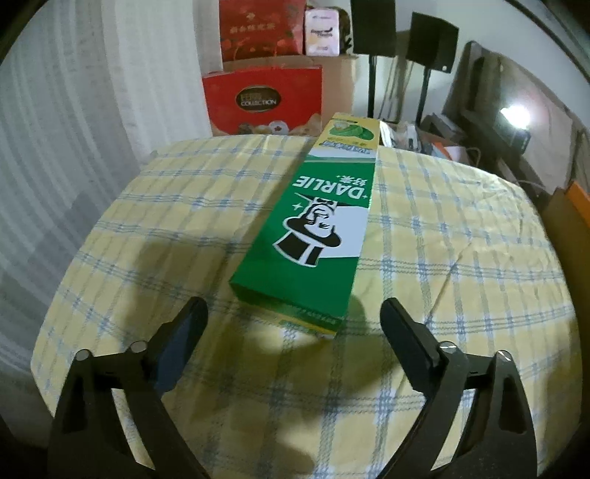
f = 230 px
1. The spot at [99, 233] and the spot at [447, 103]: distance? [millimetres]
Looks like 1234 mm.
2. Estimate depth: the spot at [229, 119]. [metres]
The spot at [229, 119] sits about 0.535 m away.
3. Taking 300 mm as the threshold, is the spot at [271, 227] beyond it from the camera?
No
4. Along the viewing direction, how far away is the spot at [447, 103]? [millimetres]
Close to 726 mm.
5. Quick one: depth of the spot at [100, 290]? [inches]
5.4 in.
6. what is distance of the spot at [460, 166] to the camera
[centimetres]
23.9 cm.
